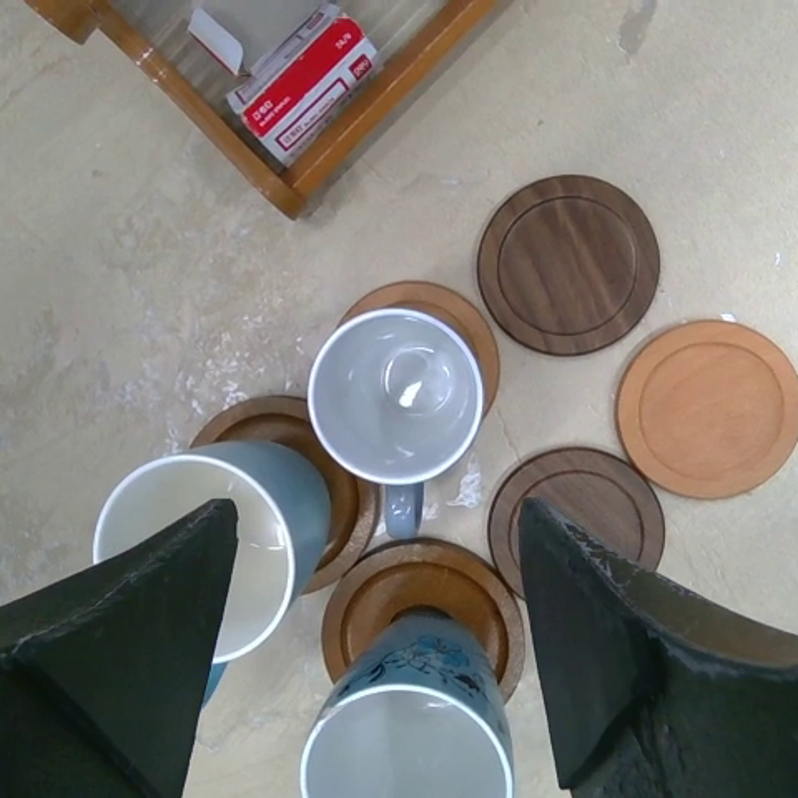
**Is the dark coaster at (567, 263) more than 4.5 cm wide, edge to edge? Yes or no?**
Yes

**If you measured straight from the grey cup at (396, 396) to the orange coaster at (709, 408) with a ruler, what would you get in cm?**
The distance of the grey cup at (396, 396) from the orange coaster at (709, 408) is about 15.7 cm.

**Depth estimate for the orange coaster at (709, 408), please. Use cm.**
The depth at the orange coaster at (709, 408) is 32.2 cm.

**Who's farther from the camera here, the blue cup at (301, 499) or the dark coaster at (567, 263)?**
Checking the blue cup at (301, 499) against the dark coaster at (567, 263), the farther from the camera turns out to be the dark coaster.

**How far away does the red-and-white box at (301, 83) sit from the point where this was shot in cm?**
The depth of the red-and-white box at (301, 83) is 29.9 cm.

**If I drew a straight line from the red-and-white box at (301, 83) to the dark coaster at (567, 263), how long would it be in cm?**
distance from the red-and-white box at (301, 83) to the dark coaster at (567, 263) is roughly 15.3 cm

